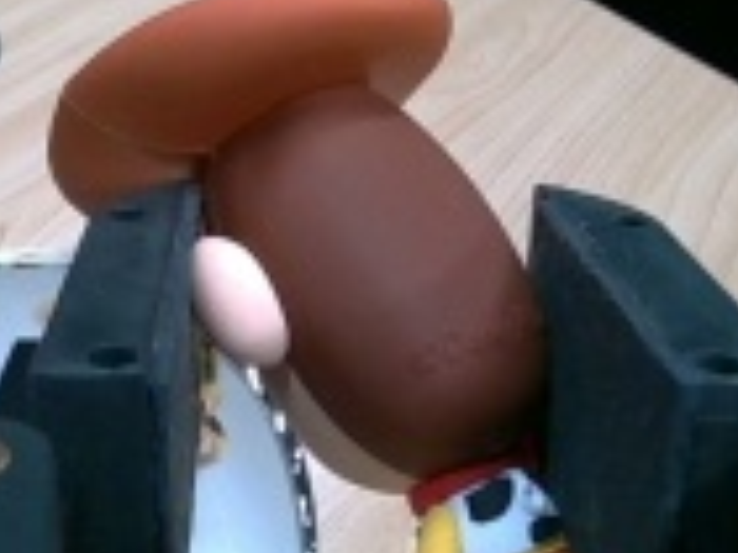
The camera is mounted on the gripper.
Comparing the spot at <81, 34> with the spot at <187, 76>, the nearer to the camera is the spot at <187, 76>.
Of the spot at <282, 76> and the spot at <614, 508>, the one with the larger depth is the spot at <282, 76>.
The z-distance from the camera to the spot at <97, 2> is 47 centimetres.
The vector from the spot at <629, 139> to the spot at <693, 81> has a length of 6 centimetres.
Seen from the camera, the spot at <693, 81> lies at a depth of 52 centimetres.
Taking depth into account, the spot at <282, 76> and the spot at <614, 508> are 5 centimetres apart.
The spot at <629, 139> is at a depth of 48 centimetres.
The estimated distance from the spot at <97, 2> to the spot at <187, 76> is 39 centimetres.
